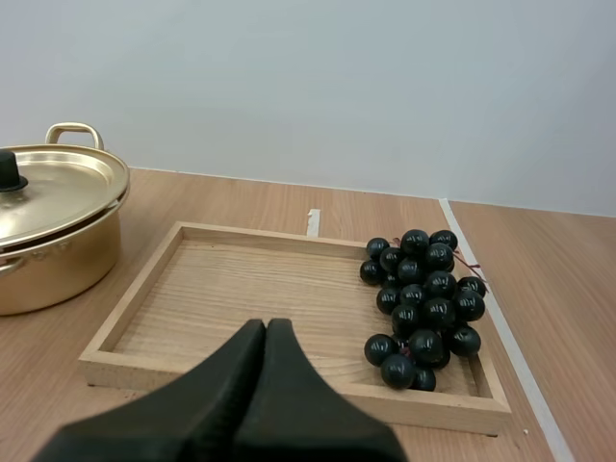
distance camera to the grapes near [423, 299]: 26 cm
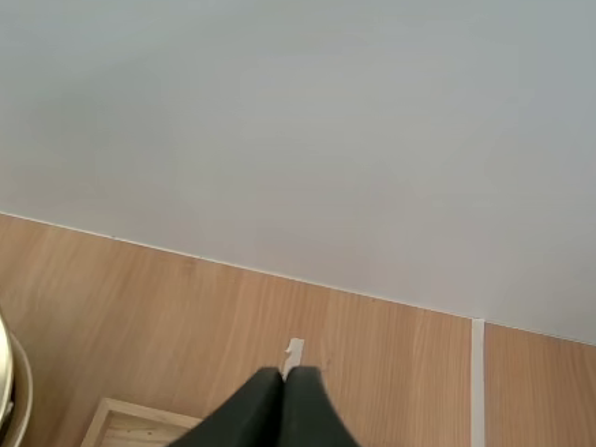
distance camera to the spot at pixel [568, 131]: 30 cm
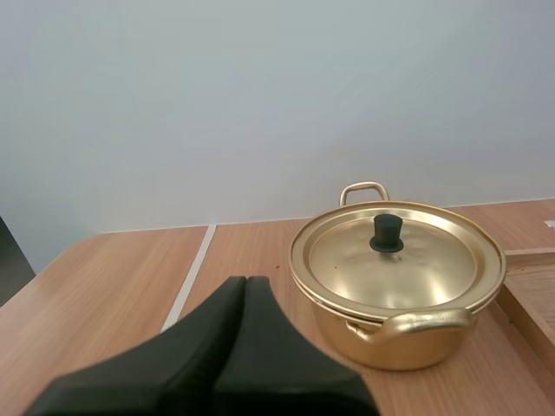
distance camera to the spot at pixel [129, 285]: 40 cm
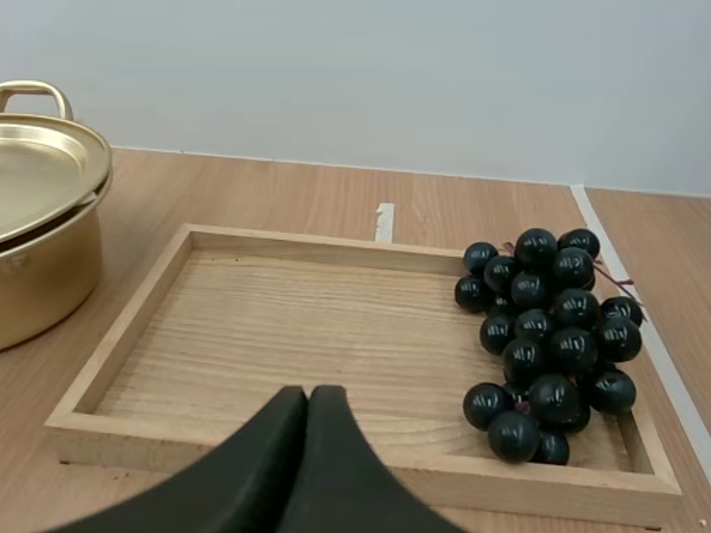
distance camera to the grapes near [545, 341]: 25 cm
